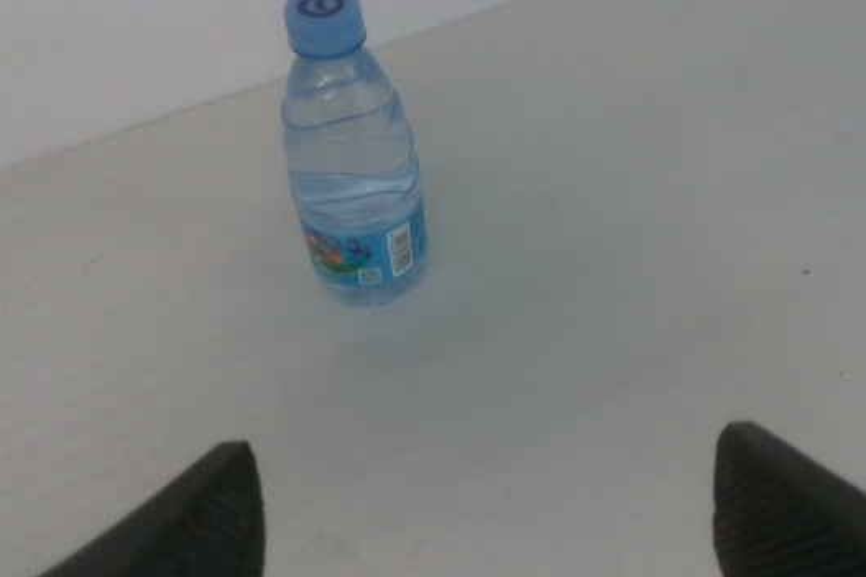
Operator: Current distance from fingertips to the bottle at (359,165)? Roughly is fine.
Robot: About 0.24 m.
